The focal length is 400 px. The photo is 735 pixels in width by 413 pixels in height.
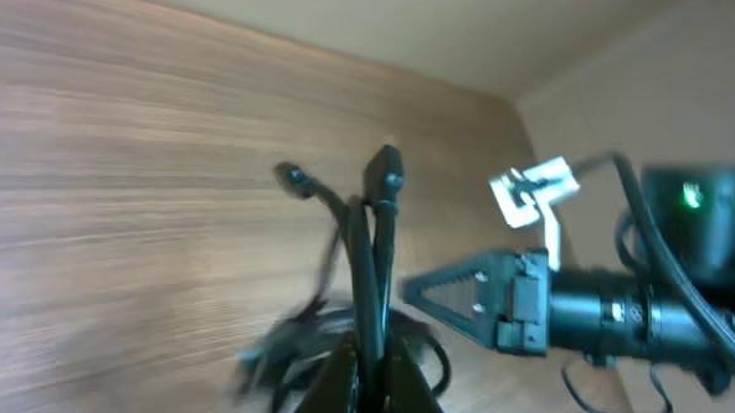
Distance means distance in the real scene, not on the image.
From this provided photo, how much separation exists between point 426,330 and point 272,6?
0.461 metres

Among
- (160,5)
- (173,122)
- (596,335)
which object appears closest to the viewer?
(596,335)

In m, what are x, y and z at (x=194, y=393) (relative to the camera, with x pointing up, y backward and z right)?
(-0.160, -0.341, -0.147)

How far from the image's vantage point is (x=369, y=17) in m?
0.577

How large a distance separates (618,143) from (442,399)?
61.4 cm

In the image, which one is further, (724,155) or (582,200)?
(582,200)

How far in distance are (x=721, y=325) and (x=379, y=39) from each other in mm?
555

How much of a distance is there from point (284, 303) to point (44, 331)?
0.197 metres

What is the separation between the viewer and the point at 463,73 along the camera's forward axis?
77.7 cm

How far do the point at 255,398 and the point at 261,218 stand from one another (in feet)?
0.589

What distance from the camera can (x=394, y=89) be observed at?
67.5cm

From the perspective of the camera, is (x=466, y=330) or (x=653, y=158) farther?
(x=653, y=158)

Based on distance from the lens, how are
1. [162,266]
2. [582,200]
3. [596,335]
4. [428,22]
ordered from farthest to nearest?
[582,200], [428,22], [162,266], [596,335]

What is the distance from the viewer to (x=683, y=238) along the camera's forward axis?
21.9cm

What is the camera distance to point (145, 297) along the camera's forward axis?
34.7 centimetres

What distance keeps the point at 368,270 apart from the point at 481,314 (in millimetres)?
190

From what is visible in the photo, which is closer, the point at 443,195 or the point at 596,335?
the point at 596,335

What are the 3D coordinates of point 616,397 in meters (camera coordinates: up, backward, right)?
(-0.364, -0.745, 0.474)

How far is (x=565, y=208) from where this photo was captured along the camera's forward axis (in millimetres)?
867

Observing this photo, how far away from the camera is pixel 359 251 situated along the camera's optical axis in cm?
9.2

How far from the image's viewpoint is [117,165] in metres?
0.373

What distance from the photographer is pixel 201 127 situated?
17.28 inches

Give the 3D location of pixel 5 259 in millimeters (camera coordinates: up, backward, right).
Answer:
(-40, -302, -270)
